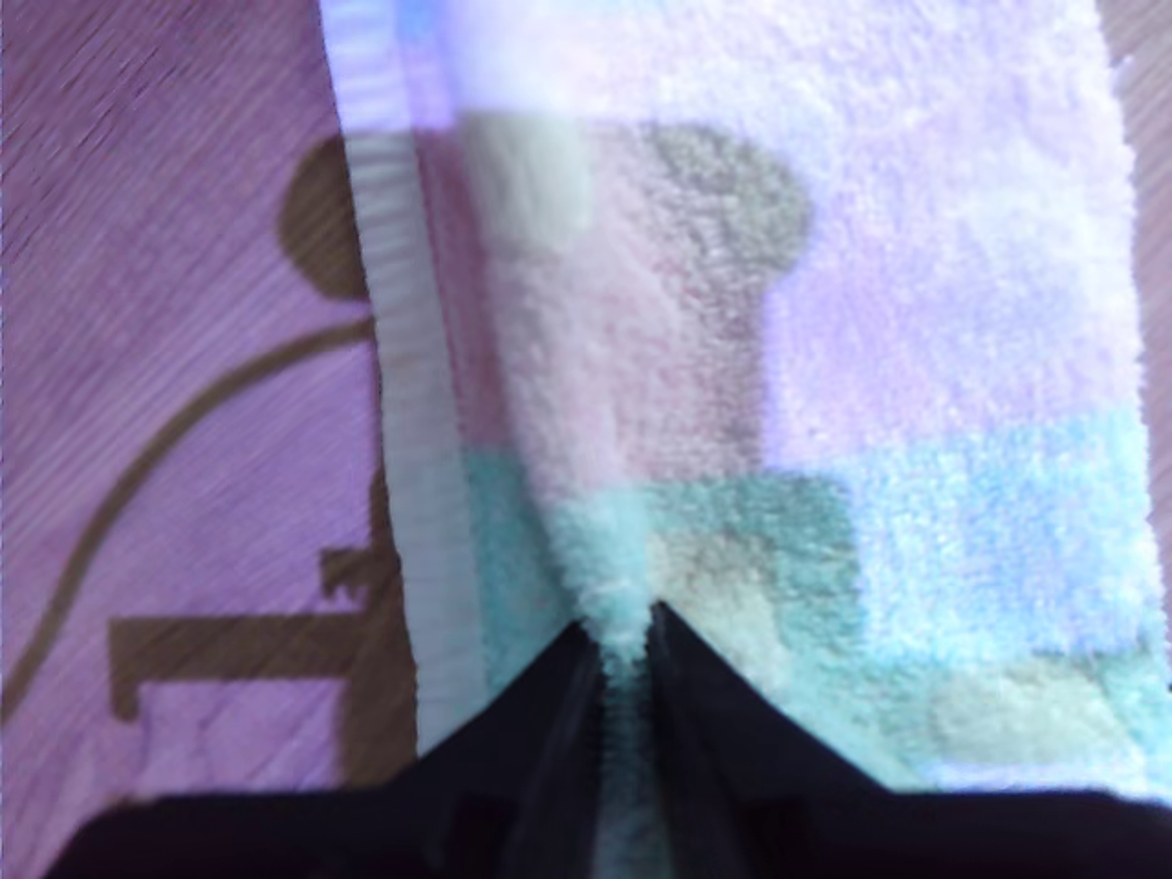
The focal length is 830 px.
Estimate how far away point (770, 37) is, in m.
0.15
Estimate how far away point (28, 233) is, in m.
0.16
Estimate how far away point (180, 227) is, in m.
0.16
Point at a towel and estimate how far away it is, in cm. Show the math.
Position in the image: (755, 293)
Edge pixels: (386, 451), (1139, 349)
Size in the image = √((1139 - 386)² + (451 - 349)²) = 760 px
Physical size ≈ 13.8 cm
Distance = focal length · physical size / size in the image = 830 · 13.8 / 760 = 15.1 cm
